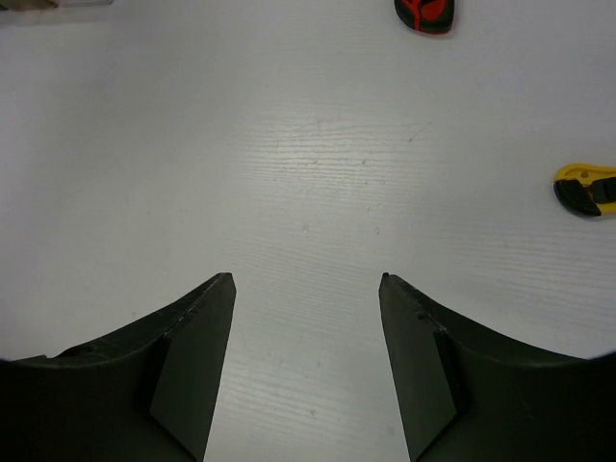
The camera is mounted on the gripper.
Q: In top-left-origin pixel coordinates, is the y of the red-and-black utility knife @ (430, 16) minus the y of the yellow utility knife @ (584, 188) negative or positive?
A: Negative.
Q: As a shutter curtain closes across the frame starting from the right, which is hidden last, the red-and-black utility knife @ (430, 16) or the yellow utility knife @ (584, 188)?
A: The red-and-black utility knife.
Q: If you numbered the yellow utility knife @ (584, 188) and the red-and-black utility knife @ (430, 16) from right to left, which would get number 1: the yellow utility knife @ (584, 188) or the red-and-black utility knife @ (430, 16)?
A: The yellow utility knife.
